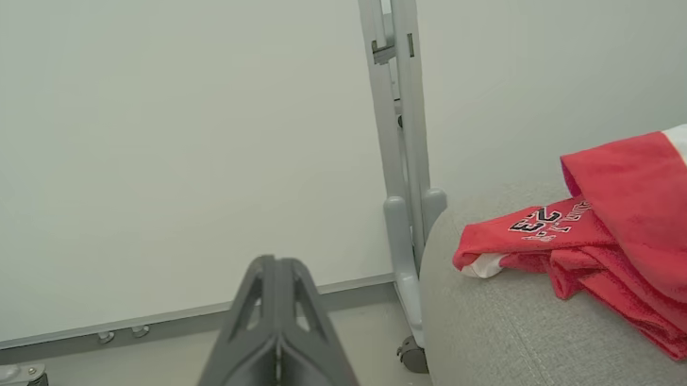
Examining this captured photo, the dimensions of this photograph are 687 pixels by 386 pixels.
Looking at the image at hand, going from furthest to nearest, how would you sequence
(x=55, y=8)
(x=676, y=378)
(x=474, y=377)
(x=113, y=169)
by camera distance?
(x=113, y=169)
(x=55, y=8)
(x=474, y=377)
(x=676, y=378)

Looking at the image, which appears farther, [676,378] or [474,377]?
[474,377]

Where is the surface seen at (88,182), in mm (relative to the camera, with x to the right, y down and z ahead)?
(-466, -22, 786)

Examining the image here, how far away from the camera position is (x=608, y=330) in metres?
0.326

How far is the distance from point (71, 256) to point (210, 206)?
31.1 cm

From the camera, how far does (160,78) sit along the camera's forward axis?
74.0 centimetres

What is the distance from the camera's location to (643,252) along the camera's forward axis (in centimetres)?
29.8

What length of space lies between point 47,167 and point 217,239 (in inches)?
13.31

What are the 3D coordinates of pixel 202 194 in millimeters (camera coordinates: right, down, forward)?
(-257, 3, 820)

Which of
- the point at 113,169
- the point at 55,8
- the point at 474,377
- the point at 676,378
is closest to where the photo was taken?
the point at 676,378

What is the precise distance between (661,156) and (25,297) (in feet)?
3.416

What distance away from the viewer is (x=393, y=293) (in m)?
0.970

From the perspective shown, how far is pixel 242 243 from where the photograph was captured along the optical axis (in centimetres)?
86.2

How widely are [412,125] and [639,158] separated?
1.591 feet

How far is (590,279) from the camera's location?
34.4 centimetres

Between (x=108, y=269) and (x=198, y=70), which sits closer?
(x=198, y=70)

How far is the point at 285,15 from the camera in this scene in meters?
0.732

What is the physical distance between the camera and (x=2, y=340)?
2.922ft

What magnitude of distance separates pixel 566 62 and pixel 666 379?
24.47 inches

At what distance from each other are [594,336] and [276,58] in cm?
59.1

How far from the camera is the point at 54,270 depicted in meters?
0.842

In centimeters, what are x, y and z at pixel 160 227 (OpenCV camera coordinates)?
(-34.5, 6.5, 83.3)

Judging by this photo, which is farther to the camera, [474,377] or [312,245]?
[312,245]
